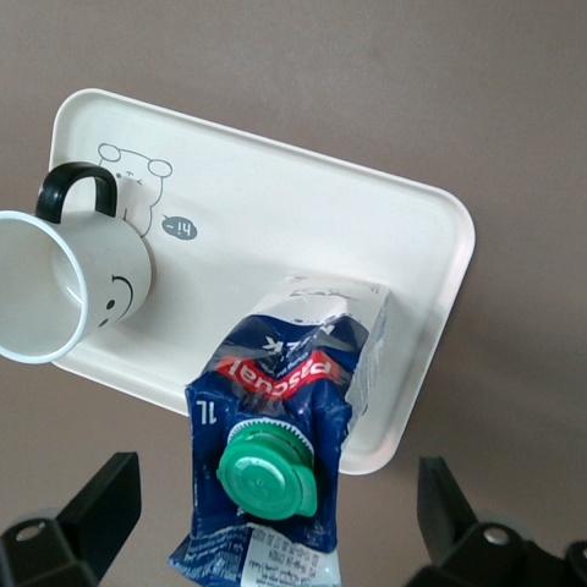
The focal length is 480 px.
1. Claim one: the cup is bigger than the green cap located at (264,471). Claim two: the green cap located at (264,471) is bigger than the cup. Which claim is true, claim two or claim one?
claim one
2. To help a person at the camera spot the cup, should I tell them it's right or left of the green cap located at (264,471)?
left
3. Would it be wrong to call the green cap located at (264,471) the smaller one compared with the cup?
no
4. Would it be wrong to say the cup is in the right half of the picture?
yes
5. Lowering the maximum range of a depth filter until one of the green cap located at (264,471) or the cup is dropped, which goes first?
the cup
6. Is it correct to say that the cup sits farther from the camera than the green cap located at (264,471)?
yes
